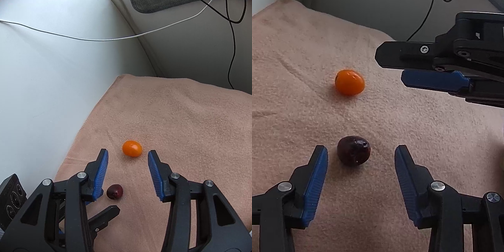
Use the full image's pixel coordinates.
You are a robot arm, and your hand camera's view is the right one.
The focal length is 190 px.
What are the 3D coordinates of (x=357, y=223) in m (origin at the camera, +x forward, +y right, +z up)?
(0.118, -0.012, -0.067)

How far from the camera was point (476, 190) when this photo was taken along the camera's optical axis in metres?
0.185

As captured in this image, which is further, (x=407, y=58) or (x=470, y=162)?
(x=470, y=162)

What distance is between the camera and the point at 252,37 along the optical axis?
157mm

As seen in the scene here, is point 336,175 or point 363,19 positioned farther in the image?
point 363,19

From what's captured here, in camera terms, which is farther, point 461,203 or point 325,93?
point 325,93

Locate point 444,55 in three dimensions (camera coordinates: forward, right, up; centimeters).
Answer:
(9.3, 3.6, 3.6)

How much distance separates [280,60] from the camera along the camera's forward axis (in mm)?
163

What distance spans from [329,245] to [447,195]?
0.079 m

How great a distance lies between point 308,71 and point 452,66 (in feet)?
0.447

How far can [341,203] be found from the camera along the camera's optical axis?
122 millimetres

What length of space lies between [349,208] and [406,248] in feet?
0.175

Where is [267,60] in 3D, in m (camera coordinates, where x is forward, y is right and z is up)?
(0.155, -0.107, 0.061)

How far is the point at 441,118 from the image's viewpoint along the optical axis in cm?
22.4

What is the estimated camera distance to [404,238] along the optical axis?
12.5 cm

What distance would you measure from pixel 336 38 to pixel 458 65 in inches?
7.18

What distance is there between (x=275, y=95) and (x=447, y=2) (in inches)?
15.68

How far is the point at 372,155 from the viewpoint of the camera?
0.506 feet

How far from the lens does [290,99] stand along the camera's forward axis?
0.147m

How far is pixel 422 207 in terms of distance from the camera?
7.6 cm

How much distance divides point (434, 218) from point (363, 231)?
66 millimetres

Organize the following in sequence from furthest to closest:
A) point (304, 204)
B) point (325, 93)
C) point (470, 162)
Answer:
point (470, 162) > point (325, 93) > point (304, 204)

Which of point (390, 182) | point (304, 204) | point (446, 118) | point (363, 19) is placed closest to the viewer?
point (304, 204)
